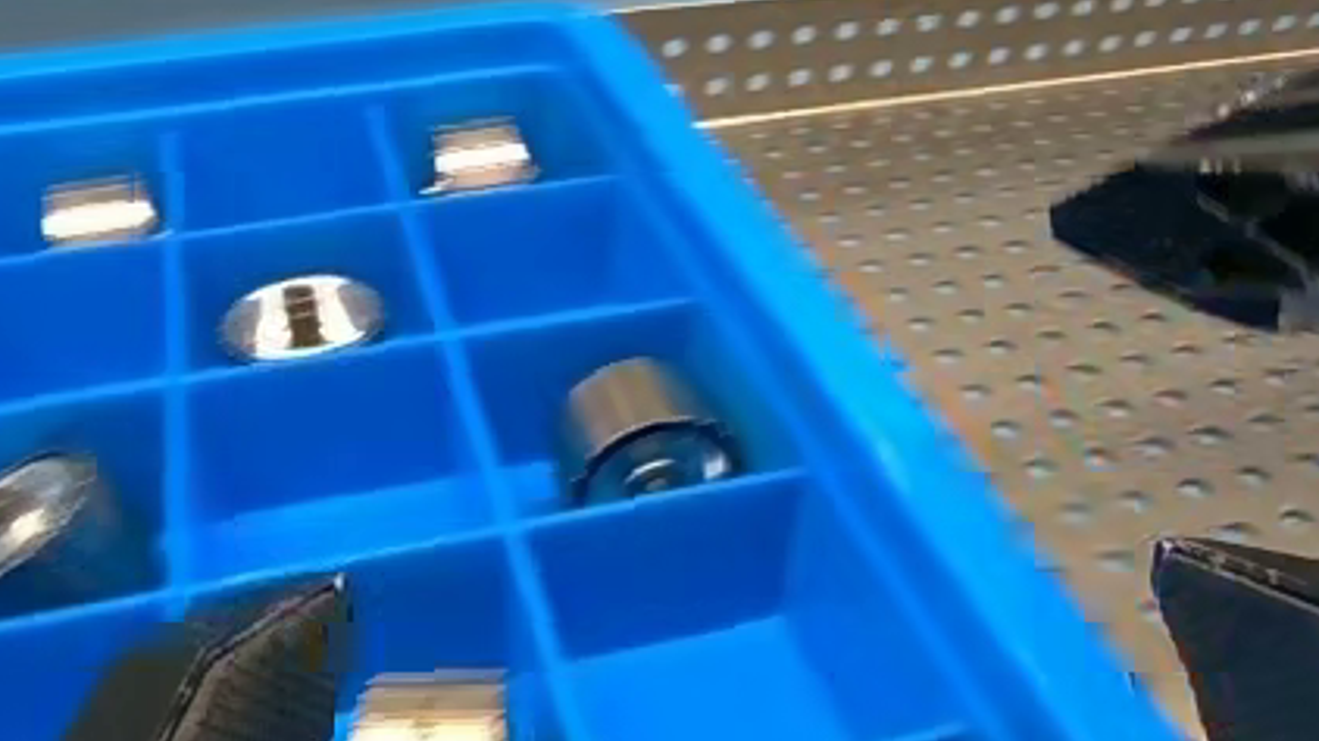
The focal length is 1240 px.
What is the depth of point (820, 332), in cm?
20.7
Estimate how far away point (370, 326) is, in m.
0.26
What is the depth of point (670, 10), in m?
0.39
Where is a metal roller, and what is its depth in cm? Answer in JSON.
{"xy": [639, 436], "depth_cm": 22.0}
